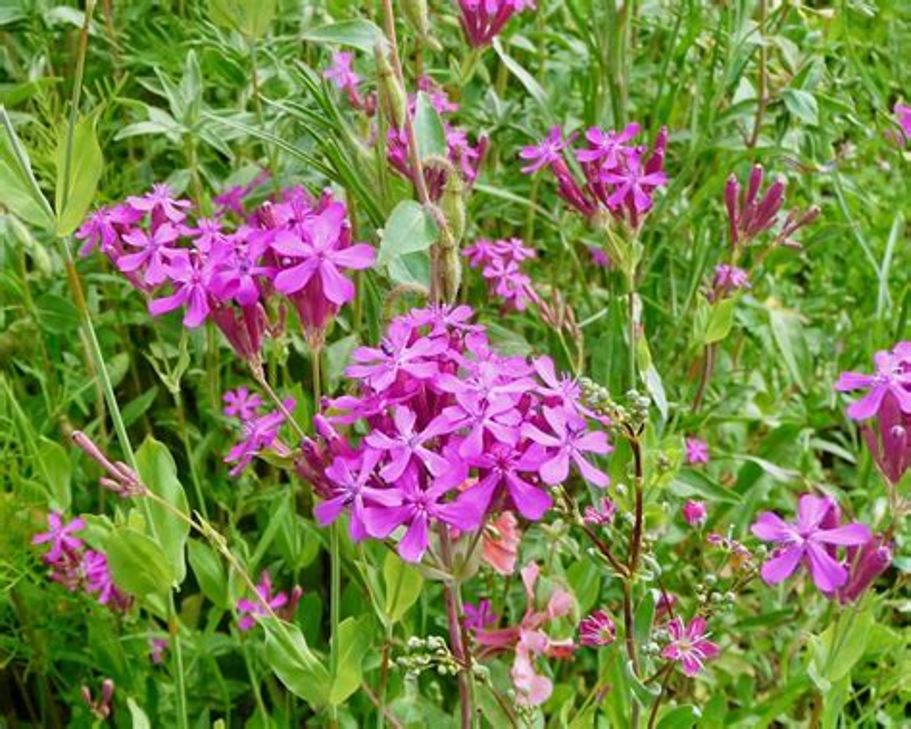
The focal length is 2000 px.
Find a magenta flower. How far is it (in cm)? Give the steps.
Position in the image: (421, 514)
Edge pixels: (368, 526), (483, 502)
Size in the image = sqrt((483 - 368)^2 + (526 - 502)^2) = 117 px
Physical size ≈ 1.8 cm
Distance from the camera = focal length * physical size / size in the image = 2000 * 1.8 / 117 = 30.8 cm
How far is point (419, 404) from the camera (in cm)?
31.5
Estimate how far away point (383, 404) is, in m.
0.310
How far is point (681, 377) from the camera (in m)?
0.483
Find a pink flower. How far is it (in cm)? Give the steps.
Position in the image: (531, 641)
Edge pixels: (519, 703), (537, 566)
Size in the image = sqrt((537 - 519)^2 + (703 - 566)^2) = 138 px
Physical size ≈ 2.5 cm
Distance from the camera = focal length * physical size / size in the image = 2000 * 2.5 / 138 = 36.2 cm
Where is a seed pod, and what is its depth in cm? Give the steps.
Position in the image: (389, 89)
Edge pixels: (377, 43), (398, 127)
Size in the image = sqrt((398 - 377)^2 + (127 - 43)^2) = 87 px
Physical size ≈ 1.4 cm
Distance from the camera = focal length * physical size / size in the image = 2000 * 1.4 / 87 = 32.2 cm
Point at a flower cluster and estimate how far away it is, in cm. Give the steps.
Position in the image: (448, 433)
Edge pixels: (298, 468), (583, 410)
Size in the image = sqrt((583 - 298)^2 + (468 - 410)^2) = 291 px
Physical size ≈ 4.4 cm
Distance from the camera = focal length * physical size / size in the image = 2000 * 4.4 / 291 = 30.2 cm
